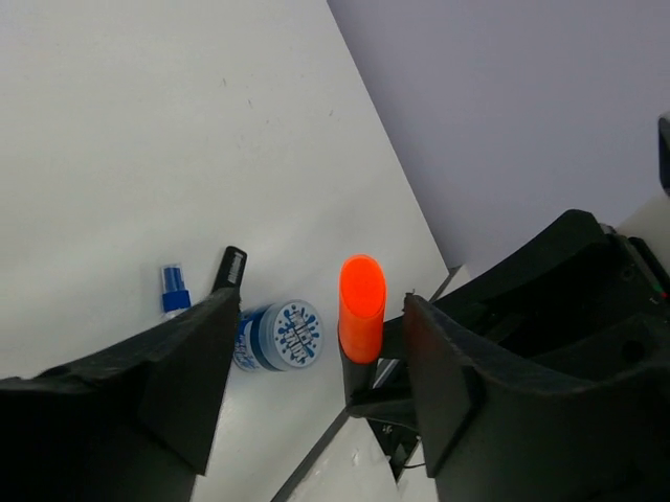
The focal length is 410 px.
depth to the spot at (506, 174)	0.67 m
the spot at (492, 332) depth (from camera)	0.19 m
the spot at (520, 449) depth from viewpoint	0.06 m
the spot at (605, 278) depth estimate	0.16 m
